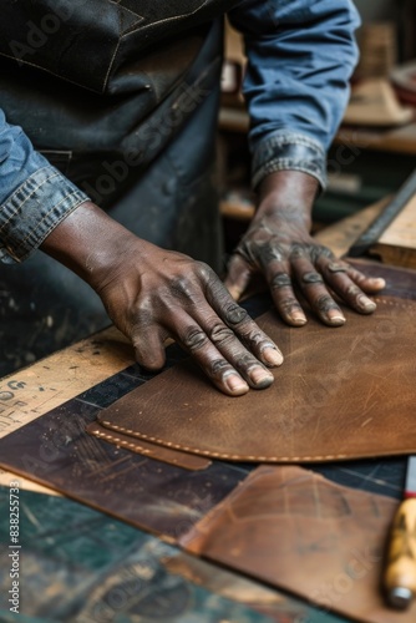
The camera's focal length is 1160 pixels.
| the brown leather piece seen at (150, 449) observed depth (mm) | 1017 |
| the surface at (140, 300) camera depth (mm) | 1139 |
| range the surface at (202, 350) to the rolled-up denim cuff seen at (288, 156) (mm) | 368 |
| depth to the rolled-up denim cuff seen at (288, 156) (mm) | 1385 |
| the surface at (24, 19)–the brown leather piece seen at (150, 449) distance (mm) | 482 |
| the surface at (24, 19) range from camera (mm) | 1199 |
